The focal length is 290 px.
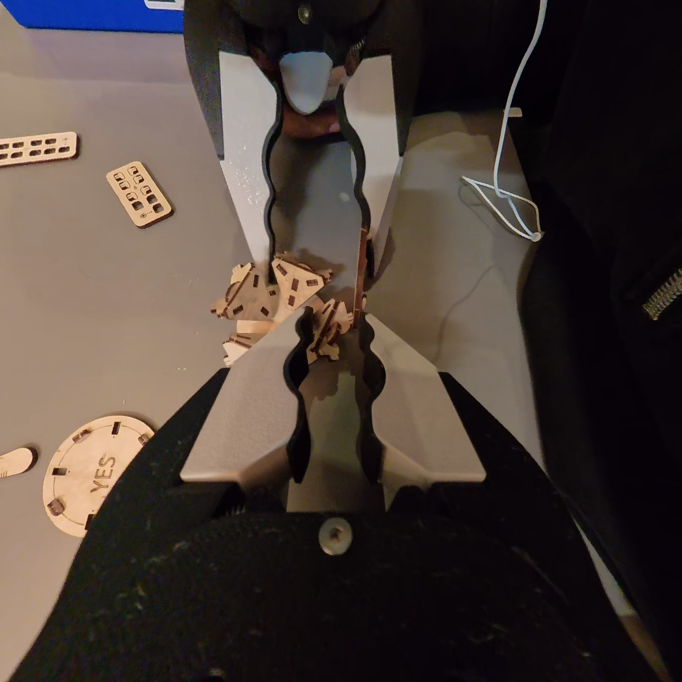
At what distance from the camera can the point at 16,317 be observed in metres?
0.163

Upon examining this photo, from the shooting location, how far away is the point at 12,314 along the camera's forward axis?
0.535 ft

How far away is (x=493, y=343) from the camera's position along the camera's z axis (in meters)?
0.173

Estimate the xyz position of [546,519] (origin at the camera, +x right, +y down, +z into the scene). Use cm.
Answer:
(4.0, 3.5, 5.6)

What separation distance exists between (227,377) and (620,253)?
171 millimetres

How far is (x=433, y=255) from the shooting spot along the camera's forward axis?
0.628ft

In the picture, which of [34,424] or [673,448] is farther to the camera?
[34,424]

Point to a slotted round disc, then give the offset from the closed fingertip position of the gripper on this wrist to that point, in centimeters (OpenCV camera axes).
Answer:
[92,476], offset (-11.8, 7.9, -1.6)

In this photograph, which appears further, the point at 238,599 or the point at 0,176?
the point at 0,176

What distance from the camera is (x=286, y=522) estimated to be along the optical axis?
0.052 m

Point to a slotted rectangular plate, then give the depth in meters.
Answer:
[140,193], 0.192 meters

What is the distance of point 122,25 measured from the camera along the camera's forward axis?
247 mm

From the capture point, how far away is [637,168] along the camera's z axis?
0.117 metres

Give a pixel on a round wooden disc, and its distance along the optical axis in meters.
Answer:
(358, 273), 0.140 meters

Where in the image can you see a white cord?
(500, 148)

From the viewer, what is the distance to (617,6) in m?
0.123

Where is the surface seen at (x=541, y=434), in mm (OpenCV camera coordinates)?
(109, 51, 156)

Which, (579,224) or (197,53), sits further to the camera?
(579,224)

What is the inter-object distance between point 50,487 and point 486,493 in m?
0.185

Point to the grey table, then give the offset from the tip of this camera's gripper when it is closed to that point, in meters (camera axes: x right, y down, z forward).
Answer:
(111,295), offset (-0.137, -0.013, 0.018)

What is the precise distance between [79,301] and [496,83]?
33.1 centimetres

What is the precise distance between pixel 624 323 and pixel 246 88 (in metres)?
0.200
